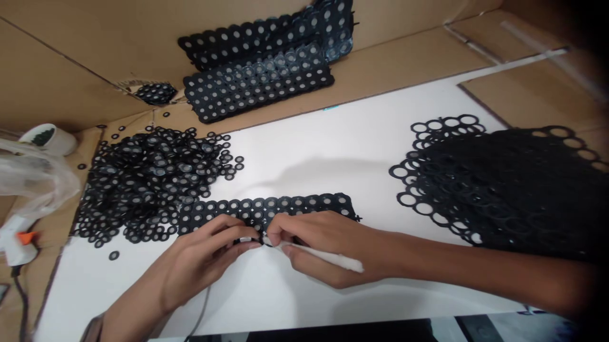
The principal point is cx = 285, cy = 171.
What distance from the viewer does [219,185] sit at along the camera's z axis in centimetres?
28.9

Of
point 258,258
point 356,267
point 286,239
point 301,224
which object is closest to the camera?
point 356,267

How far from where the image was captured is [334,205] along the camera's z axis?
23.4 centimetres

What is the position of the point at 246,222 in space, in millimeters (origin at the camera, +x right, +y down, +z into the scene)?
(-64, 111, 248)

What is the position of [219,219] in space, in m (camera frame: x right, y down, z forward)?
(-0.090, 0.087, 0.206)

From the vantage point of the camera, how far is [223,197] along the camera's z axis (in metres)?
0.277

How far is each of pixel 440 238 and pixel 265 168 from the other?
11.09 inches

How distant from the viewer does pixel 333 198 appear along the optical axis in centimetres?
23.8

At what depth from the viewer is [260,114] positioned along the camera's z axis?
1.073 ft

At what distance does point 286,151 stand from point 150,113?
405 mm

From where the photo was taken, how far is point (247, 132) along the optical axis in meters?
0.319

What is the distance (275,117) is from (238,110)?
0.262 feet

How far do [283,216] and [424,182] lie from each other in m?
0.217

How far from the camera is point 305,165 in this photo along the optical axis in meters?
0.267

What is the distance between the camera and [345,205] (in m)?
0.231

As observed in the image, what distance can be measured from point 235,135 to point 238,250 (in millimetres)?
275

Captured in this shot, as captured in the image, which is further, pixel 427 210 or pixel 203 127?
pixel 203 127

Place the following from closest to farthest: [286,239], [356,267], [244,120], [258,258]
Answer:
[356,267]
[286,239]
[258,258]
[244,120]

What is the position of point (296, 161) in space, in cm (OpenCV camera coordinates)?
(1.9, -2.4, 27.5)

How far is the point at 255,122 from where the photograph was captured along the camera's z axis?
32.1 centimetres

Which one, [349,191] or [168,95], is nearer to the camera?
[349,191]

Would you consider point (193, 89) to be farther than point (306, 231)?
Yes

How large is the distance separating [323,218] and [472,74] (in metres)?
0.419
